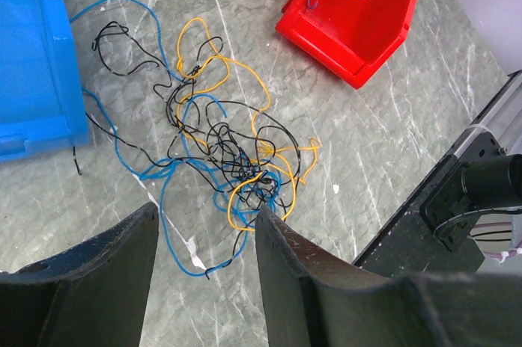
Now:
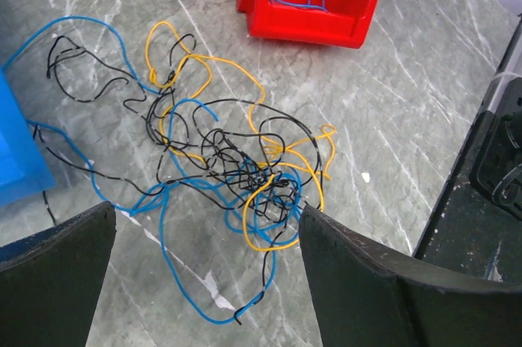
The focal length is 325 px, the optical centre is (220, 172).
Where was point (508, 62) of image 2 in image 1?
[485, 116]
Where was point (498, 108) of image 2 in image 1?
[462, 155]
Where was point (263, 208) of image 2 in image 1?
[246, 196]
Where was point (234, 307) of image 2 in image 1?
[205, 267]
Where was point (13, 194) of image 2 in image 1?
[56, 144]
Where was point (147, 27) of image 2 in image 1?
[183, 18]
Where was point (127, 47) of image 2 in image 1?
[163, 33]
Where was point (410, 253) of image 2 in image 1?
[353, 257]
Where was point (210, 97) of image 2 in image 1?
[224, 93]
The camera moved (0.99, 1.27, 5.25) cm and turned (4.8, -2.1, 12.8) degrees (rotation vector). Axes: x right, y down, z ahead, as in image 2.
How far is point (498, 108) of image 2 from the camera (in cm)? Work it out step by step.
Same point in image 1: (462, 155)
Lens distortion: small
Corrected for the turn = (462, 155) rotated by (-4.8, 2.1, -12.8) degrees = (472, 126)
Parallax in x = 472 − 498 = -26 px
Pixels from centre = 472 − 220 = 252 px
Depth = (focal length × move right − pixels from centre × move ahead) ÷ parallax = (325 × 0.99 − 252 × 5.25) ÷ (-26) = (321.75 − 1323) ÷ (-26) = -1001.25 ÷ (-26) = 38.5 cm
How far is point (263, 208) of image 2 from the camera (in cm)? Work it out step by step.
Same point in image 1: (246, 196)
Lens distortion: small
Corrected for the turn = (246, 196) rotated by (-4.8, 2.1, -12.8) degrees = (266, 216)
Parallax in y = 216 − 208 = 8 px, too small to triangulate
Depth ≈ 26.6 cm
